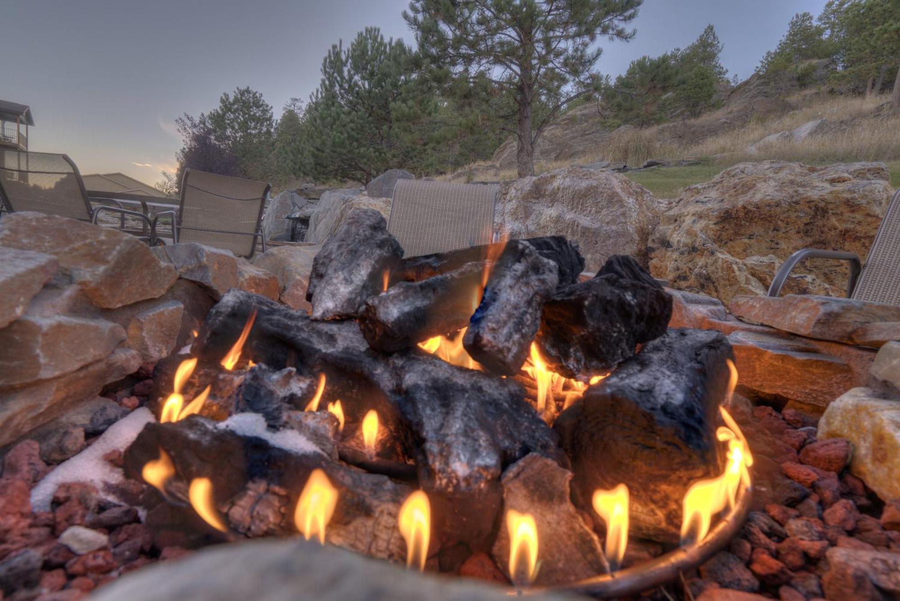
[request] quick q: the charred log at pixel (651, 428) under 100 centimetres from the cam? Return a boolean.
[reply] true
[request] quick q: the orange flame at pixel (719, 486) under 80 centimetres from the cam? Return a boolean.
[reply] true
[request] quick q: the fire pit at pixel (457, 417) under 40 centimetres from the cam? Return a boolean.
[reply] false
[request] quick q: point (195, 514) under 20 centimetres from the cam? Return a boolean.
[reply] false
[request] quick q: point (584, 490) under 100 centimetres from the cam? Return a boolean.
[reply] true
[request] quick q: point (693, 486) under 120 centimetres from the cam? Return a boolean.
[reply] true
